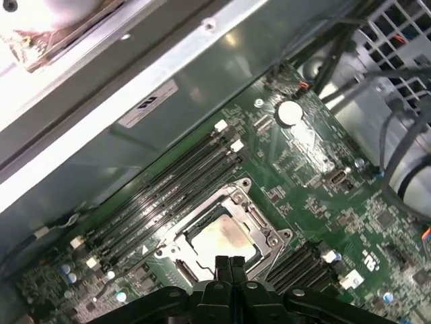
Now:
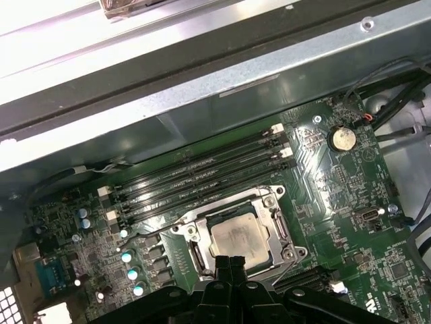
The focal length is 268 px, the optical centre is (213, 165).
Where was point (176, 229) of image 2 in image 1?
[160, 253]
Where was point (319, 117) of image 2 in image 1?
[260, 100]
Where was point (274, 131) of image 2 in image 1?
[219, 129]
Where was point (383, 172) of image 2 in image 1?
[339, 131]
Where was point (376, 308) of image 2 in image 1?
[375, 262]
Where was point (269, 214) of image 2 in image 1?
[242, 209]
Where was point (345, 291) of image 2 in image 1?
[339, 257]
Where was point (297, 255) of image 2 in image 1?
[283, 238]
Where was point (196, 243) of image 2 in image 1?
[182, 260]
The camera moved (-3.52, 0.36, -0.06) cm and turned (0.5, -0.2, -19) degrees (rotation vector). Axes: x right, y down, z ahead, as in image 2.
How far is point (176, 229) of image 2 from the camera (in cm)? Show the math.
Same point in image 1: (160, 253)
Lens distortion: small
Without the rotation = (160, 253) rotated by (-0.5, 0.2, 19) degrees = (135, 234)
Disparity in x = 135 - 176 = -41 px
Pixels from centre = 135 - 213 = -78 px
Depth = (focal length * move right - pixels from centre * move ahead) / disparity = (268 * (-3.52) - (-78) * (-0.06)) / (-41) = (-943.36 - 4.68) / (-41) = -948.04 / (-41) = 23.1 cm
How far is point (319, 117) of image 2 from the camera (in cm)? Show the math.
Same point in image 1: (260, 100)
Lens distortion: small
Without the rotation = (260, 100) rotated by (-0.5, 0.2, 19) degrees = (279, 121)
Disparity in x = 279 - 319 = -40 px
Pixels from centre = 279 - 213 = 66 px
Depth = (focal length * move right - pixels from centre * move ahead) / disparity = (268 * (-3.52) - 66 * (-0.06)) / (-40) = (-943.36 - (-3.96)) / (-40) = -939.4 / (-40) = 23.5 cm
